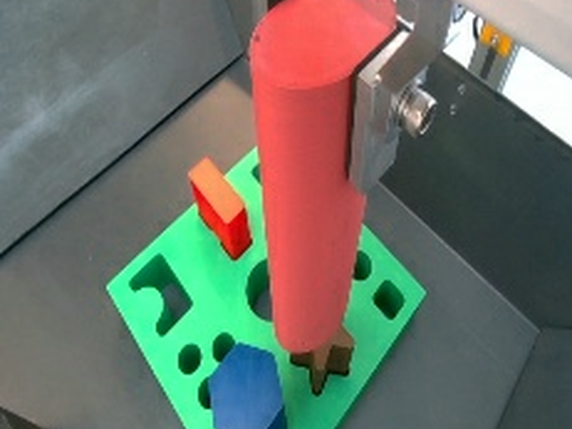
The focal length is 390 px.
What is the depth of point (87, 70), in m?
0.491
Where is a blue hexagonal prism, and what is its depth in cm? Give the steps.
Location: (246, 390)
Edges: (215, 414), (283, 404)
Size in the image = √((283 − 215)² + (414 − 404)²) = 69 px
Real size ≈ 4.3 cm
Distance = focal length × real size / size in the image = 390 × 4.3 / 69 = 24.3 cm
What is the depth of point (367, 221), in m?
0.483
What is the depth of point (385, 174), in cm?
50.1
